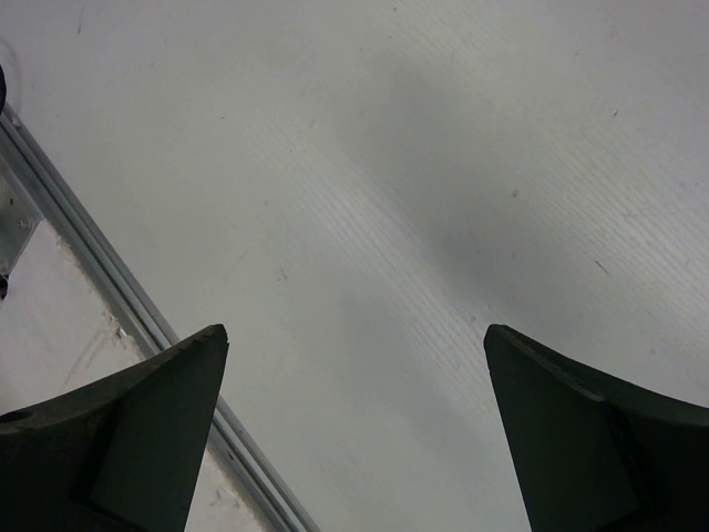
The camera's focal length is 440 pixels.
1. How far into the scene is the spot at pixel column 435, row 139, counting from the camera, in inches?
10.6 in
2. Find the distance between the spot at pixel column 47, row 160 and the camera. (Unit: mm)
416 mm
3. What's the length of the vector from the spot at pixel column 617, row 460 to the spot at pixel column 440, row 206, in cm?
20.9 cm
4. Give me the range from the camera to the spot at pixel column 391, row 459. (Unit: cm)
29.8 cm
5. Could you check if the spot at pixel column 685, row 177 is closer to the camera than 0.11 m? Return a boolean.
False
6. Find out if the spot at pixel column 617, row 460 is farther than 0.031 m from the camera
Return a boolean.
True
